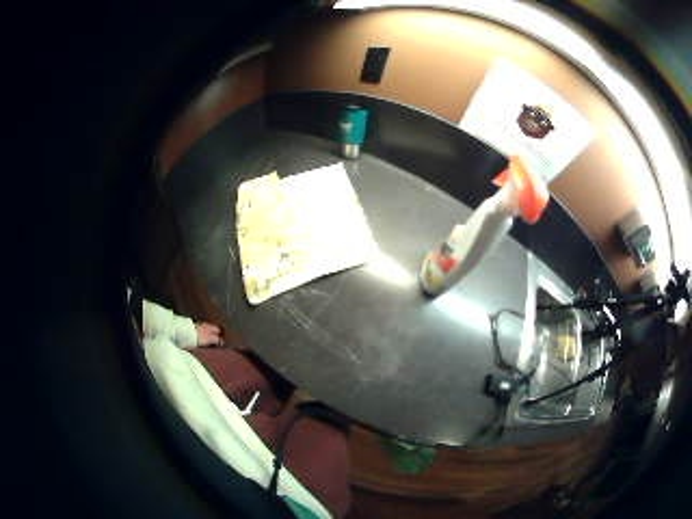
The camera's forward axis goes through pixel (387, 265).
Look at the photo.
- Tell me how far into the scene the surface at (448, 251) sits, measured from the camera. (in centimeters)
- It's roughly 25.1 cm from the lens.
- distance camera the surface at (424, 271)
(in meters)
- I'd estimate 0.334 m.
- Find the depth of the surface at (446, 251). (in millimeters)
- The depth is 256 mm.
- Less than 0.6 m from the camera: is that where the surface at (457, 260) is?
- Yes.
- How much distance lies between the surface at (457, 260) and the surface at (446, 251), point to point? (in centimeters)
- Just about 2.7 cm.
